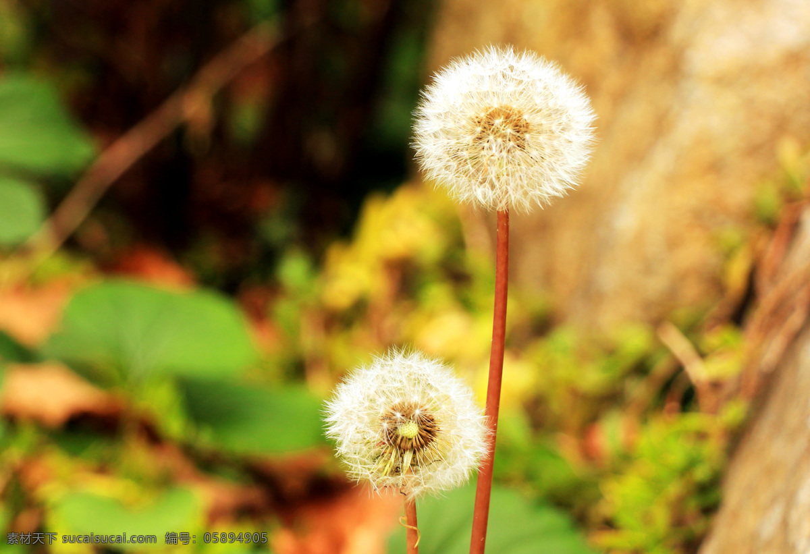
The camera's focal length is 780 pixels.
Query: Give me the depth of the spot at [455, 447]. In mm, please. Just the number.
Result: 181
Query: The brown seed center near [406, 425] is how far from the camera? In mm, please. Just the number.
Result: 177
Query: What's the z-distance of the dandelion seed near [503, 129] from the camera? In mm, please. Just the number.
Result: 184
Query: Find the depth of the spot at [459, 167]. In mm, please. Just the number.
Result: 188
